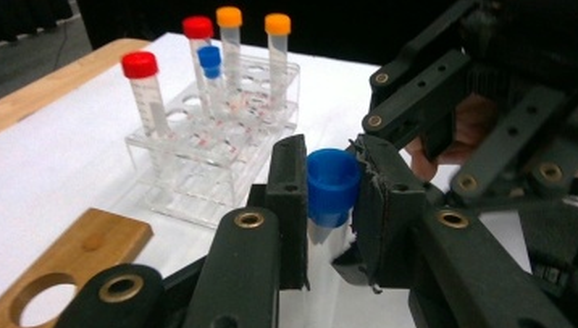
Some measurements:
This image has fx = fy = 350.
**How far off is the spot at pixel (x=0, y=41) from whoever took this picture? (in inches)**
77.4

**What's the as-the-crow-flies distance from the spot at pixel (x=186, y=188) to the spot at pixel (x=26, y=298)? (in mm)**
140

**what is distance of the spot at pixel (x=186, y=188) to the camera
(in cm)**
27.7

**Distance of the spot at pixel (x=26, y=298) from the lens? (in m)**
0.144

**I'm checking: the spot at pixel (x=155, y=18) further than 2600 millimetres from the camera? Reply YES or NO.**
NO

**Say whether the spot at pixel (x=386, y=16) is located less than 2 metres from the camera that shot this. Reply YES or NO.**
YES

